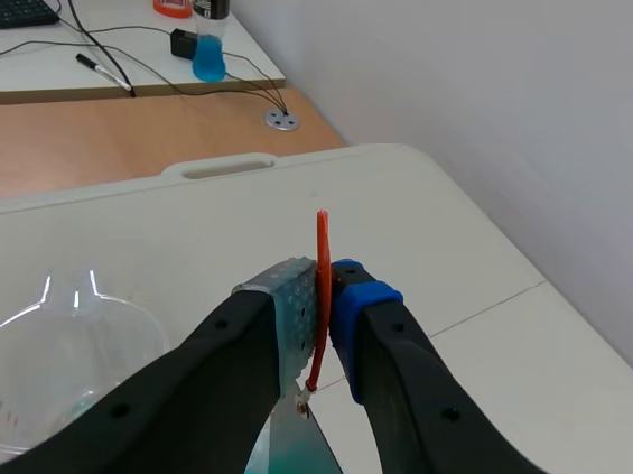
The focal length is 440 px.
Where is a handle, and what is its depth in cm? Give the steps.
Pixel: (217, 167)
Endpoints: (161, 175), (276, 159)
Size in the image = √((276 - 161)² + (175 - 159)²) = 116 px
Physical size ≈ 12.7 cm
Distance = focal length × physical size / size in the image = 440 × 12.7 / 116 = 48.2 cm
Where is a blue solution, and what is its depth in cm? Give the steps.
Pixel: (207, 64)
Endpoints: (193, 58), (222, 58)
Size in the image = 222 - 193 = 29 px
Physical size ≈ 6.1 cm
Distance = focal length × physical size / size in the image = 440 × 6.1 / 29 = 92.6 cm
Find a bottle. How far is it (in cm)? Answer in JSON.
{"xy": [210, 17], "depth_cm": 84.9}
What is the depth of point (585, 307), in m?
0.607
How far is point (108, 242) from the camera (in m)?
0.376
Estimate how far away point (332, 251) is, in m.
0.443
